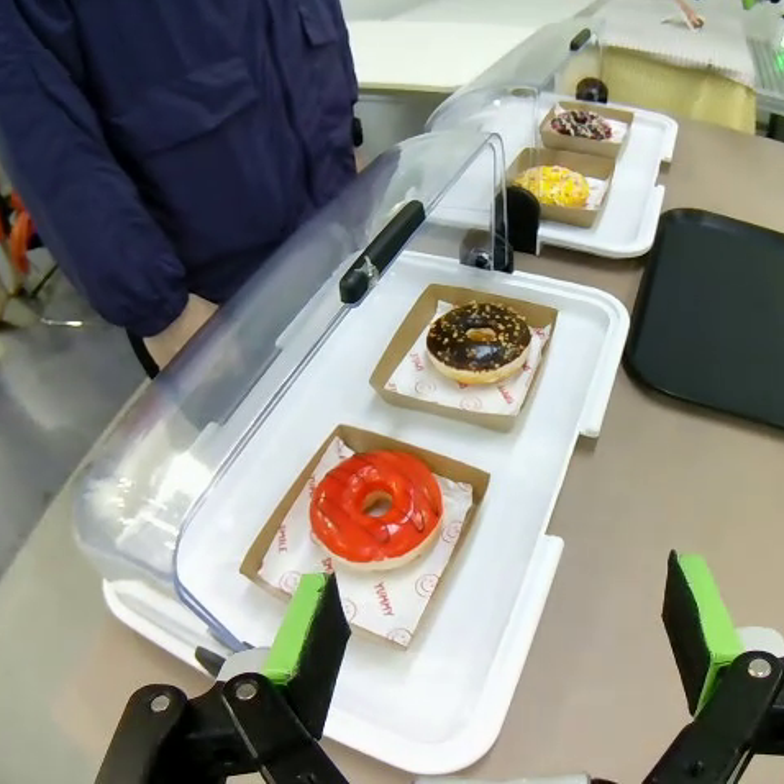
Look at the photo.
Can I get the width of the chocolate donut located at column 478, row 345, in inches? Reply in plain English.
From the image, the width of the chocolate donut located at column 478, row 345 is estimated at 3.7 in.

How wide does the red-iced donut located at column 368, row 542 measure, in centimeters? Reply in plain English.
In reality, the red-iced donut located at column 368, row 542 is 9.4 cm wide.

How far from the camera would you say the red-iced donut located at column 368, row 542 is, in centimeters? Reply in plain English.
The camera is separated from the red-iced donut located at column 368, row 542 by 39.6 cm.

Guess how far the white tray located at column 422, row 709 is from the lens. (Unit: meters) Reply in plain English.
Seen from the camera, the white tray located at column 422, row 709 lies at a depth of 0.348 m.

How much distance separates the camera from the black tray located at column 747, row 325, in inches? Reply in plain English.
From where the picture was taken, the black tray located at column 747, row 325 is about 22.9 in away.

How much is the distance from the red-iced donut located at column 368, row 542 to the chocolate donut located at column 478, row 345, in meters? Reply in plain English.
The 3D distance between the red-iced donut located at column 368, row 542 and the chocolate donut located at column 478, row 345 comes to 0.209 m.

